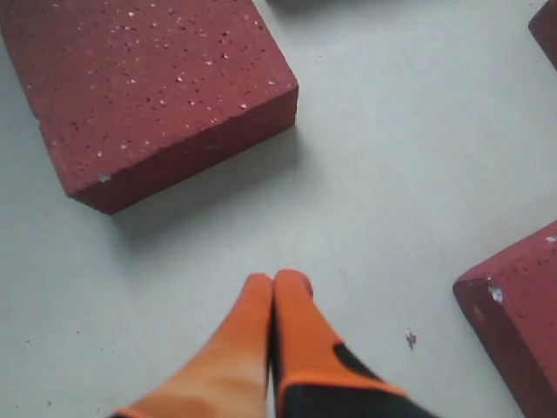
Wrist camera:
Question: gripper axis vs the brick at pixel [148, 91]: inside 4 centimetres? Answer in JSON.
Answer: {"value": false}

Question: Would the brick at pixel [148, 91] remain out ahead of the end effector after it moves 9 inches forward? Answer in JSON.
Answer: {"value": false}

